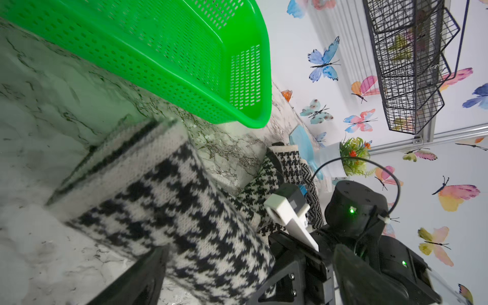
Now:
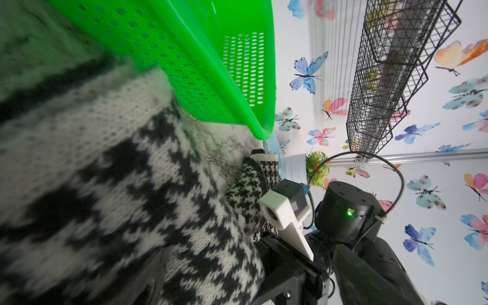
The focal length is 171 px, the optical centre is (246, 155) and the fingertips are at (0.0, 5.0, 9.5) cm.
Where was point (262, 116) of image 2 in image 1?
[259, 111]
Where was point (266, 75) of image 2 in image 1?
[262, 78]
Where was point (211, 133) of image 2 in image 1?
[226, 133]
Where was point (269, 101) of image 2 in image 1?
[265, 98]
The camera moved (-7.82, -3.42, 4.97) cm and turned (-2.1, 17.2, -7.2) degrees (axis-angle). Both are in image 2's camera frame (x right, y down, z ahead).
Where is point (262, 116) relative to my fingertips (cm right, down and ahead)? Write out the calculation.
In image 1: (259, 111)
Lens distortion: small
Corrected for the turn = (259, 111) rotated by (2.1, -17.2, 7.2) degrees = (213, 102)
Disparity in x = 213 - 262 = -49 px
Pixels from centre = 213 - 246 = -33 px
Depth = (focal length * move right - pixels from centre * move ahead) / disparity = (171 * (-7.82) - (-33) * 4.97) / (-49) = (-1337.22 - (-164.01)) / (-49) = -1173.21 / (-49) = 23.9 cm
Right of the camera ~ 2.3 cm
Down from the camera ~ -5.2 cm
From the fingertips = (right, down, depth) - fingertips = (2.3, -5.2, 23.9) - (0.0, 5.0, 9.5) = (2.3, -10.2, 14.4) cm
If I closed now, would that point be between the fingertips? no
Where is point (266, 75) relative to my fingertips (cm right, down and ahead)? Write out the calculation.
In image 1: (262, 78)
Lens distortion: small
Corrected for the turn = (262, 78) rotated by (2.1, -17.2, 7.2) degrees = (220, 69)
Disparity in x = 220 - 266 = -46 px
Pixels from centre = 220 - 246 = -26 px
Depth = (focal length * move right - pixels from centre * move ahead) / disparity = (171 * (-7.82) - (-26) * 4.97) / (-46) = (-1337.22 - (-129.22)) / (-46) = -1208 / (-46) = 26.3 cm
Right of the camera ~ 3.1 cm
Down from the camera ~ -11.5 cm
From the fingertips = (right, down, depth) - fingertips = (3.1, -11.5, 26.3) - (0.0, 5.0, 9.5) = (3.1, -16.5, 16.8) cm
If I closed now, would that point be between the fingertips? no
